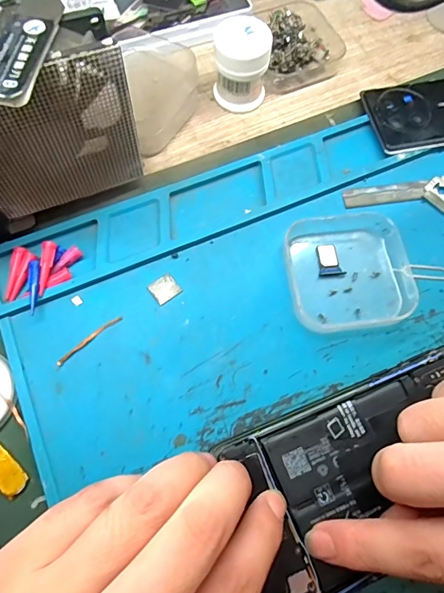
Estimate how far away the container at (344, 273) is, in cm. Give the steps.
Edges: (287, 274), (413, 274)
True size ≈ 6.8 cm
Size in the image = 413 - 287 = 126 px
Focal length ≈ 410 px
Distance from the camera = focal length * true size / size in the image = 410 * 6.8 / 126 = 22.1 cm
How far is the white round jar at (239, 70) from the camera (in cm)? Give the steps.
Edges: (242, 15), (241, 113)
True size ≈ 6.2 cm
Size in the image = sqrt((242 - 241)^2 + (113 - 15)^2) = 98 px
Distance from the camera = focal length * true size / size in the image = 410 * 6.2 / 98 = 25.9 cm
